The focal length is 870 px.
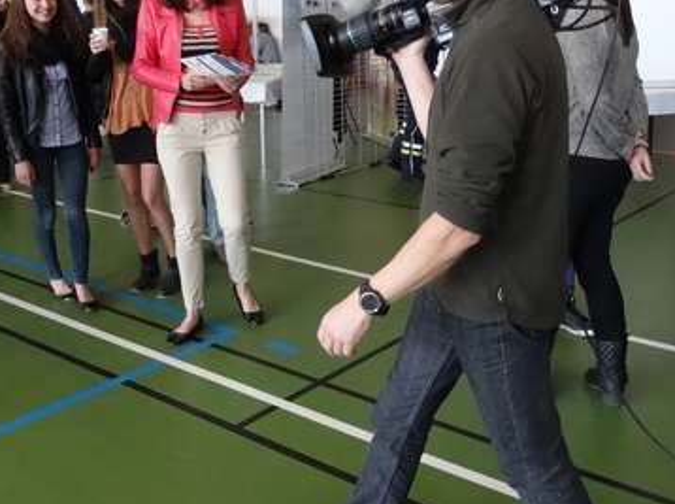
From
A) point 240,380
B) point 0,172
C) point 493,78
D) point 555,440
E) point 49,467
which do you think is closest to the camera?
point 493,78

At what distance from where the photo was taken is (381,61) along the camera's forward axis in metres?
7.56

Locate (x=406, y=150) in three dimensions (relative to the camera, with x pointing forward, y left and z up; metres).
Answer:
(6.51, -0.51, 0.76)

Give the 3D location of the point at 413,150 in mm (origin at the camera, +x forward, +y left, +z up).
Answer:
(6456, -558, 751)

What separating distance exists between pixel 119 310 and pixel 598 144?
224 cm

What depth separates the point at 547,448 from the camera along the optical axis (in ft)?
5.57

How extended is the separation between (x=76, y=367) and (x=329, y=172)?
148 inches

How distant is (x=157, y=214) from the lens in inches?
161

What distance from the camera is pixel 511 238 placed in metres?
1.59

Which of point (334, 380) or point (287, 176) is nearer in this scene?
point (334, 380)

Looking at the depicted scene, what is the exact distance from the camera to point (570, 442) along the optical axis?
2.83 meters

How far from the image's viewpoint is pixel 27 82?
3589 mm

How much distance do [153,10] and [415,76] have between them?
1.83 metres

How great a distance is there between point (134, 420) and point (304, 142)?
3937mm

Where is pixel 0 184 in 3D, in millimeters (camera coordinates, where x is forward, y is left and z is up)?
(6475, 2563, 517)

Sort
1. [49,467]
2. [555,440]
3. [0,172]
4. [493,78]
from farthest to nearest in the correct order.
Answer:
[0,172] → [49,467] → [555,440] → [493,78]

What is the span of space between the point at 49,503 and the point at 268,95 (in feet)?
14.7

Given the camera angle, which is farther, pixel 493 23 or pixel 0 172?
pixel 0 172

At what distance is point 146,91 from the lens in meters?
3.87

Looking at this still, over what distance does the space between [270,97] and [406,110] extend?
3.52 feet

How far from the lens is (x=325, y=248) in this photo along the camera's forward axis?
4.96 metres

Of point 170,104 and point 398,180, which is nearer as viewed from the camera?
point 170,104

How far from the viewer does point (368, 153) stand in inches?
300
